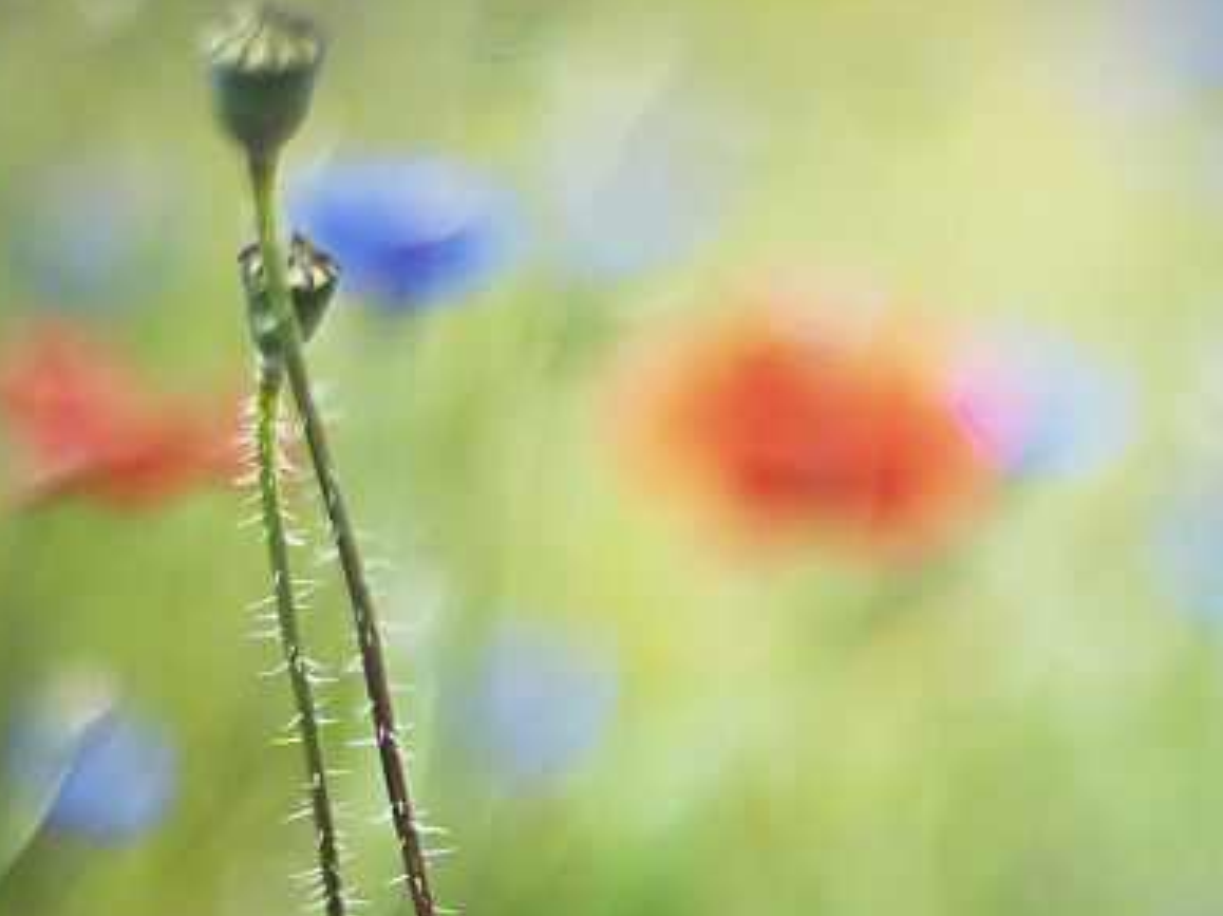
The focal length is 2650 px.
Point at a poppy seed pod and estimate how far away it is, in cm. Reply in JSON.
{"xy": [261, 74], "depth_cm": 25.0}
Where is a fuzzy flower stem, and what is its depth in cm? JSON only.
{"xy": [403, 812], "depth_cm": 26.3}
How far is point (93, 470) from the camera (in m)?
0.417
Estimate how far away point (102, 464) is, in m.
0.416
